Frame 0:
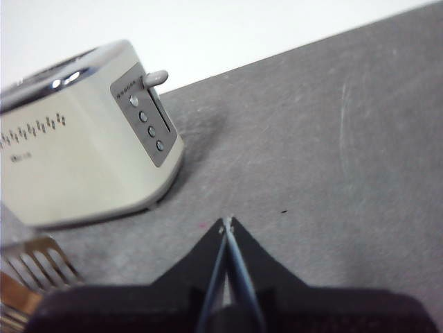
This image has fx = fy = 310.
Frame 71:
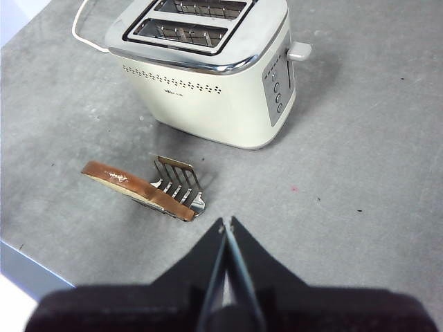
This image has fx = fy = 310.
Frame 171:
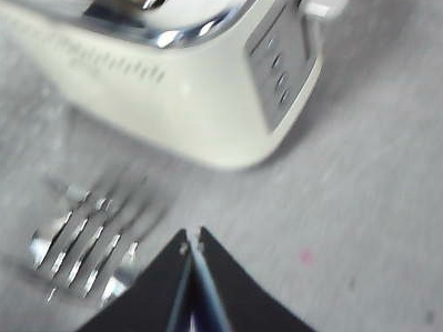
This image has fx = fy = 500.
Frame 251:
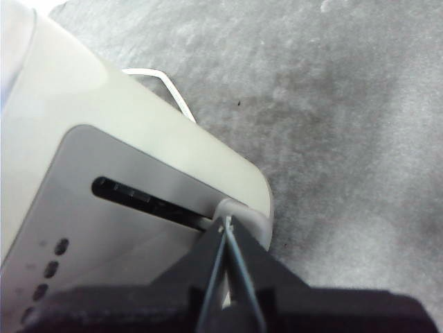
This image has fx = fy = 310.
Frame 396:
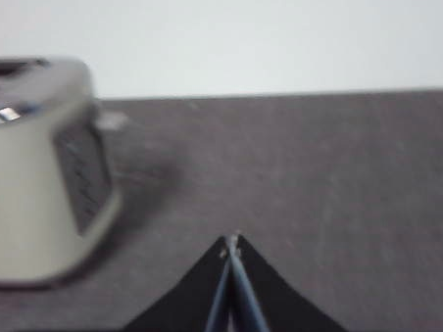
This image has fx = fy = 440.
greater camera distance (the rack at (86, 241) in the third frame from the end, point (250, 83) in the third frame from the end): rack at (86, 241) in the third frame from the end
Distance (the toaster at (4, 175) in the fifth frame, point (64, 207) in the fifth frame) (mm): 59
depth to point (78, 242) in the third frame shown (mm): 440
